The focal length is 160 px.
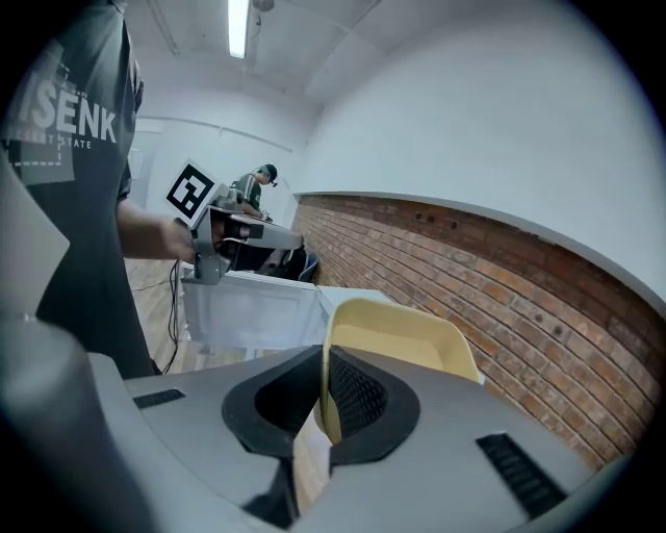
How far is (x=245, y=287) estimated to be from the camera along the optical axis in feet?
1.18

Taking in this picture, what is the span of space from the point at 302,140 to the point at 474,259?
117.85 inches

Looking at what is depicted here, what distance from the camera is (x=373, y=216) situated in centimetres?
101.9

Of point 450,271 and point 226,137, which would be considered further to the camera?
point 226,137

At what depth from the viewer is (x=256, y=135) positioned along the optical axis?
6.387 ft

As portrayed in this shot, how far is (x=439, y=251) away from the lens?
0.62 meters

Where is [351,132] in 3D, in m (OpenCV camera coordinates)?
(0.166, -1.204, 1.165)

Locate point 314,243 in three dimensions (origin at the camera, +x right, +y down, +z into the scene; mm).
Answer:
(-203, -256, 1744)

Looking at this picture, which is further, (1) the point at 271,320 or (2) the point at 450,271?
(2) the point at 450,271

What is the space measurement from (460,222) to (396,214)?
364 mm

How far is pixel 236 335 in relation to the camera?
408mm

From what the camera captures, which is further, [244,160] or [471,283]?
[244,160]

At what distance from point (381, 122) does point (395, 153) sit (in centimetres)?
39.7

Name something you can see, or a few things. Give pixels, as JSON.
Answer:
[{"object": "container", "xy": [401, 338]}]

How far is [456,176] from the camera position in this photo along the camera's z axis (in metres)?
0.46

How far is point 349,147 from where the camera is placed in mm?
1155

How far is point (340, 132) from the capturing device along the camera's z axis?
1341 millimetres

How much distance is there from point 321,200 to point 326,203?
0.18 meters
